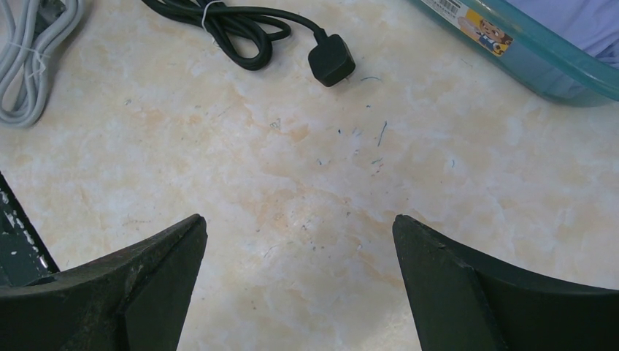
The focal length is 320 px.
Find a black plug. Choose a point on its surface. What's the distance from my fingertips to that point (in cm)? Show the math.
Where the fingertips would meet: at (301, 221), depth ≈ 14.9 cm
Black plug: at (331, 62), depth ≈ 26.7 cm
Ahead = object depth − fingertip depth = 26.7 − 14.9 = 11.8 cm
Right of the fingertips ≈ 2.3 cm
Down from the fingertips ≈ -11.8 cm
Total distance = √(ahead² + right² + down²) = √(11.8² + 2.3² + (-11.8)²) = 16.8 cm
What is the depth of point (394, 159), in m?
0.281
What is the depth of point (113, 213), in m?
0.322
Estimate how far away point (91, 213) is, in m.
0.326
